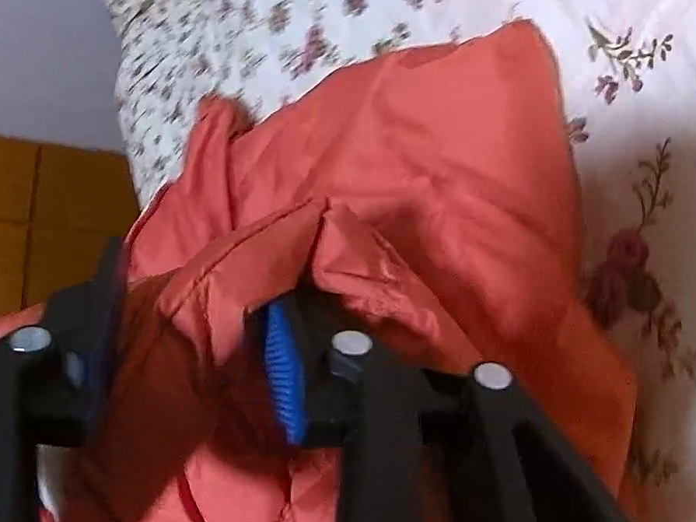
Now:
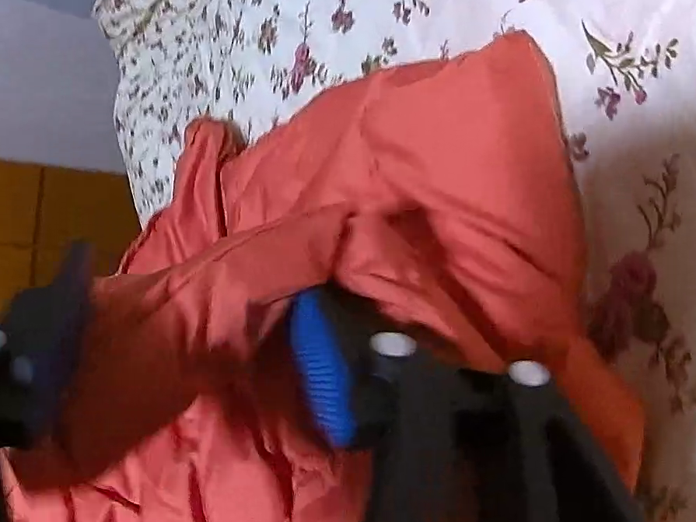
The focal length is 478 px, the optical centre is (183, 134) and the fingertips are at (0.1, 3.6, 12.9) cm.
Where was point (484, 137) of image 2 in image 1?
[490, 115]
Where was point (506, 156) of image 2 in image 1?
[511, 134]
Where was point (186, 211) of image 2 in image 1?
[195, 187]
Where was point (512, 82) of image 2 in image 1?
[518, 67]
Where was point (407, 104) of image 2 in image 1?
[418, 84]
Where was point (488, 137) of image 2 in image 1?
[495, 116]
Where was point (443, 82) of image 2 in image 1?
[453, 65]
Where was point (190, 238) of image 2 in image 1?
[199, 212]
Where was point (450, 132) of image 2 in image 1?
[463, 108]
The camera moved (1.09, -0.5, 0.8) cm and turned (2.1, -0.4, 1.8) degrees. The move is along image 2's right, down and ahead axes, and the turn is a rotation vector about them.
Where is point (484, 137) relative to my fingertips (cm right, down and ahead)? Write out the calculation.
Match in image 1: (490, 115)
Lens distortion: too large to triangulate
Depth by eye ~ 11.9 cm
Right of the camera ~ 8.7 cm
Down from the camera ~ 0.1 cm
From the fingertips = (right, down, depth) - fingertips = (8.7, 0.1, 11.9) - (0.1, 3.6, 12.9) = (8.6, -3.5, -1.0) cm
Is that point where the fingertips would close? no
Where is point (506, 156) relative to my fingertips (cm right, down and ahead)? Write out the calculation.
Match in image 1: (511, 134)
Lens distortion: too large to triangulate
Depth by eye ~ 11.2 cm
Right of the camera ~ 9.1 cm
Down from the camera ~ 0.6 cm
From the fingertips = (right, down, depth) - fingertips = (9.1, 0.6, 11.2) - (0.1, 3.6, 12.9) = (9.0, -3.0, -1.7) cm
Is that point where the fingertips would close? no
